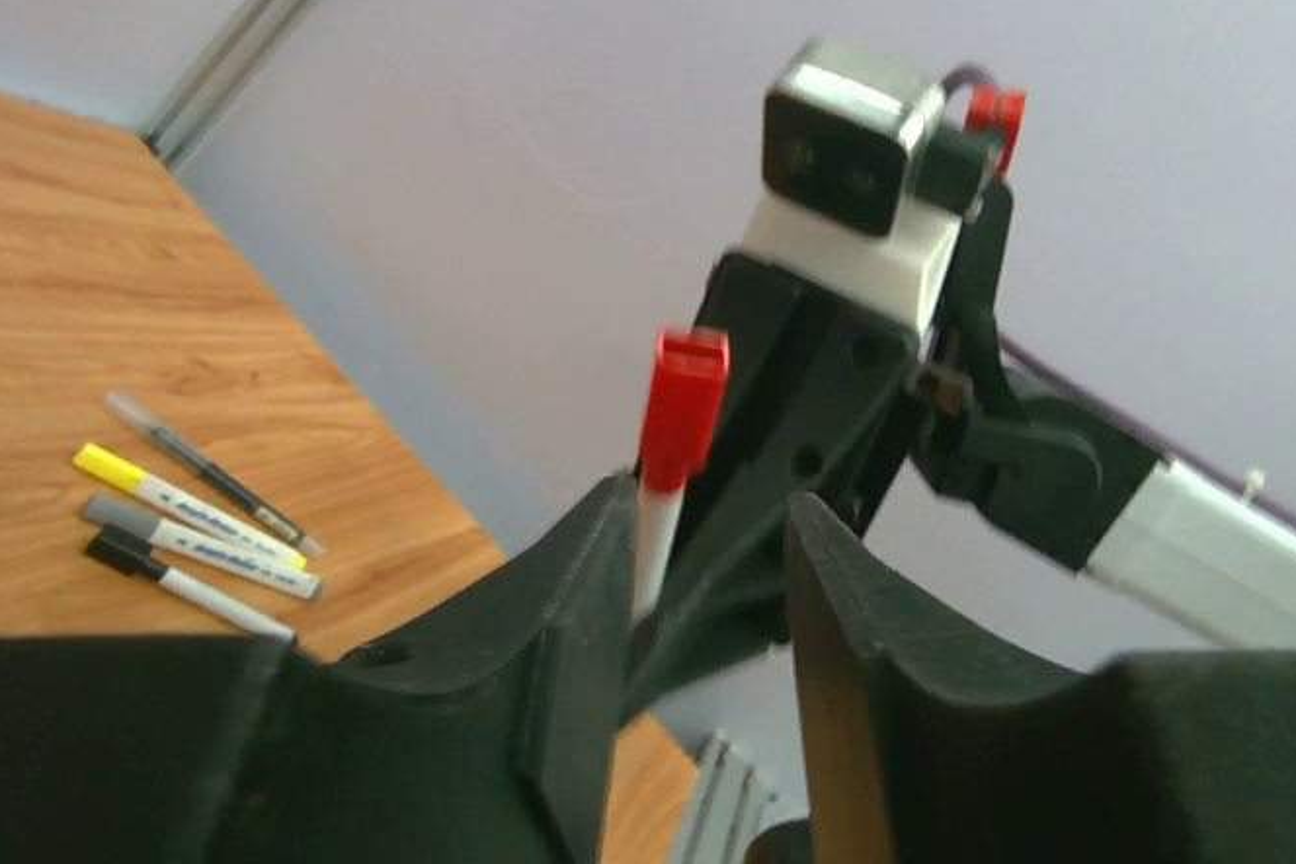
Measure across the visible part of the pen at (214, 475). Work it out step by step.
Real size ~ 13.9 cm
Edges: (109, 396), (317, 554)
Size in the image = sqrt((317 - 109)**2 + (554 - 396)**2) = 261 px
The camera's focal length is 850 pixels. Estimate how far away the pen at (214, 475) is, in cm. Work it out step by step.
Depth = focal length * real size / size in the image = 850 * 13.9 / 261 = 45.3 cm
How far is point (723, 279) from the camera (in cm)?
22.9
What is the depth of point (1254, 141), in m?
0.621
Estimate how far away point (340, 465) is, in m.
0.583
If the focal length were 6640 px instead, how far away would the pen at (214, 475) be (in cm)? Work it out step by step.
Depth = focal length * real size / size in the image = 6640 * 13.9 / 261 = 353.6 cm
